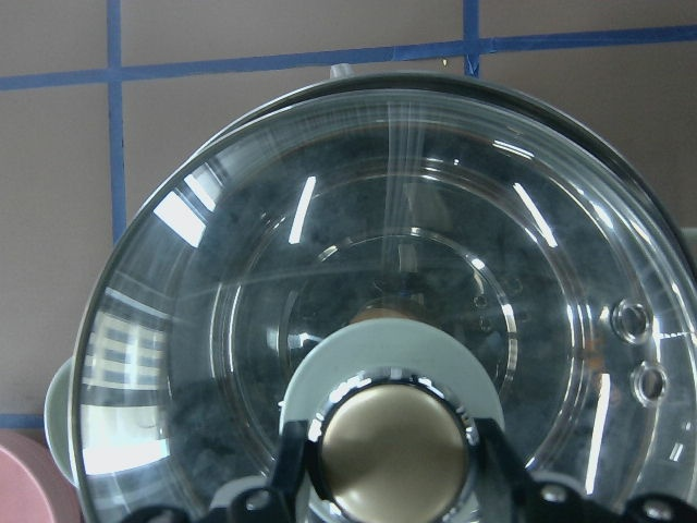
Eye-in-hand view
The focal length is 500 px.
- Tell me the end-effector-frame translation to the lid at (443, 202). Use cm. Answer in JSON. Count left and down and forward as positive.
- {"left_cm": -3.3, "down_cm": -7.9, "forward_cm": 9.2}
